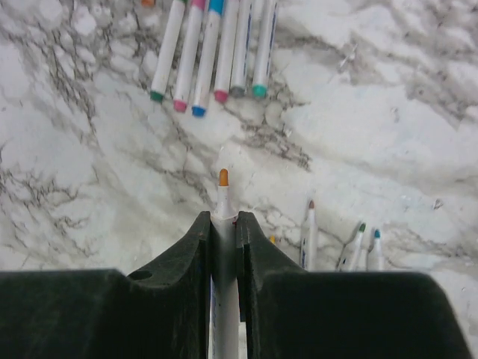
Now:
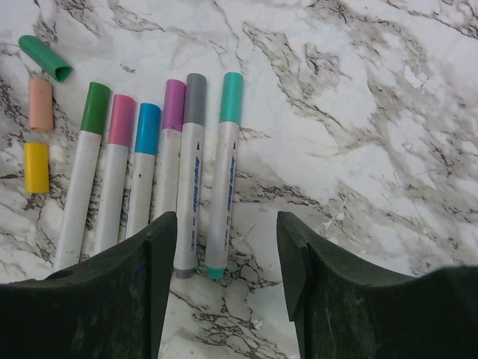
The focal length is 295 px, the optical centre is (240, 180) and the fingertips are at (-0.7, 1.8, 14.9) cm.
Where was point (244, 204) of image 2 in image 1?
[281, 49]
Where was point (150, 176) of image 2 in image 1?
[217, 28]
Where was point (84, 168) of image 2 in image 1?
[174, 24]
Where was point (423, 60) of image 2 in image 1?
out of view
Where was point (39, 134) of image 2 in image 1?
[145, 9]
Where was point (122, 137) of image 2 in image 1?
[199, 2]
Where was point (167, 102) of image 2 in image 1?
out of view
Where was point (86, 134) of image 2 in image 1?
[176, 2]
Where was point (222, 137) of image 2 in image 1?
[267, 2]
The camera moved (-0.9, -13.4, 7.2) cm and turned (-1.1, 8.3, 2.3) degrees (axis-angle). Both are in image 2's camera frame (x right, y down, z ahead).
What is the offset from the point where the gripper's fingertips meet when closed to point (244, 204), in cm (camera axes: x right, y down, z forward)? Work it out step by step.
In image 1: (281, 49)
Lens distortion: small
Corrected for the turn = (281, 49) rotated by (1.1, -8.3, -2.3) degrees = (233, 43)
Shift in y = 43 - 204 = -161 px
Pixels from centre = 43 - 180 = -137 px
Depth = (focal length · move down - pixels from centre · move ahead) / shift = (295 · (-13.4) - (-137) · 7.2) / (-161) = (-3953 - (-986.4)) / (-161) = -2966.6 / (-161) = 18.4 cm
Right of the camera = (x - centre x) · depth / focal length = (244 - 240) · 18.4 / 295 = 0.2 cm
Down from the camera = (y - centre y) · depth / focal length = (204 - 180) · 18.4 / 295 = 1.5 cm
From the fingertips = (right, down, depth) - fingertips = (0.2, 1.5, 18.4) - (-0.7, 1.8, 14.9) = (0.9, -0.3, 3.5) cm
Would closing now pinch that exact spot? no
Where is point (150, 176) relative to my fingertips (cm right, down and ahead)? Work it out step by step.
In image 1: (217, 28)
Lens distortion: small
Corrected for the turn = (217, 28) rotated by (1.1, -8.3, -2.3) degrees = (166, 19)
Shift in y = 19 - 176 = -157 px
Pixels from centre = 19 - 180 = -161 px
Depth = (focal length · move down - pixels from centre · move ahead) / shift = (295 · (-13.4) - (-161) · 7.2) / (-157) = (-3953 - (-1159.2)) / (-157) = -2793.8 / (-157) = 17.8 cm
Right of the camera = (x - centre x) · depth / focal length = (150 - 240) · 17.8 / 295 = -5.4 cm
Down from the camera = (y - centre y) · depth / focal length = (176 - 180) · 17.8 / 295 = -0.2 cm
From the fingertips = (right, down, depth) - fingertips = (-5.4, -0.2, 17.8) - (-0.7, 1.8, 14.9) = (-4.7, -2.0, 2.9) cm
Would closing now pinch that exact spot? no
